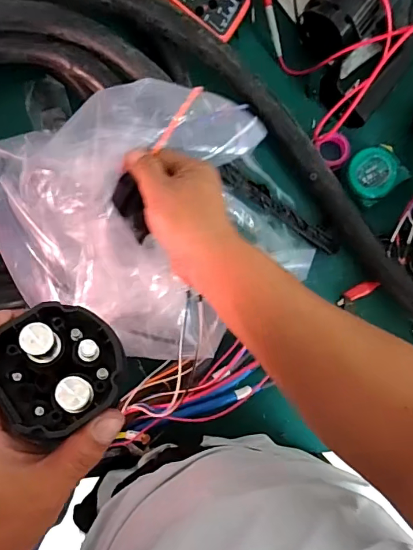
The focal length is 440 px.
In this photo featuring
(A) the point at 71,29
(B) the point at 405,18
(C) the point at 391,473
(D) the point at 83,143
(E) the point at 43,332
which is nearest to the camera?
(E) the point at 43,332

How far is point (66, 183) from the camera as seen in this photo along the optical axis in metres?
0.421

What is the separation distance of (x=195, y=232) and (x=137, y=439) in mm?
253

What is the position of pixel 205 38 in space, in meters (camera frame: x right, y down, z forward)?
(-0.004, -0.264, 0.533)

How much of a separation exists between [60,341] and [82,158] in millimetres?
232

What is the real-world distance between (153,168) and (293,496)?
0.274m

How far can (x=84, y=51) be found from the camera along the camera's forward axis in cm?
52.7

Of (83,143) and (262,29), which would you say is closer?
(83,143)

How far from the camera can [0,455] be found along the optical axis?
0.708 ft

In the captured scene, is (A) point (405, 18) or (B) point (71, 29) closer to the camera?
(B) point (71, 29)

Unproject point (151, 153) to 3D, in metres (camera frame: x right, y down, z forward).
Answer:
(-0.047, -0.099, 0.377)

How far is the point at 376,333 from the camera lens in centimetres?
30.0

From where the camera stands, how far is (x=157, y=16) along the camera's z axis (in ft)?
1.735

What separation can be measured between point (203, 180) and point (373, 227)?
0.283 m

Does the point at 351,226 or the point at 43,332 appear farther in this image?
the point at 351,226

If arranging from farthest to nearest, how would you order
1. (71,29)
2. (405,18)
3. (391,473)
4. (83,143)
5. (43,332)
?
1. (405,18)
2. (71,29)
3. (83,143)
4. (391,473)
5. (43,332)

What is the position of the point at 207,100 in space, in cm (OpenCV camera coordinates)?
(-0.1, -16.4, 44.3)

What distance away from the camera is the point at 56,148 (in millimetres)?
421

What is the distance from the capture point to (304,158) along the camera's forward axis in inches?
21.72

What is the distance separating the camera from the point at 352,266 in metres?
0.559

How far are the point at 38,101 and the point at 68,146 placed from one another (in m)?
0.206

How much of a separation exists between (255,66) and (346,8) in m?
0.114

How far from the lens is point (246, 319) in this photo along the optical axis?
0.330 metres
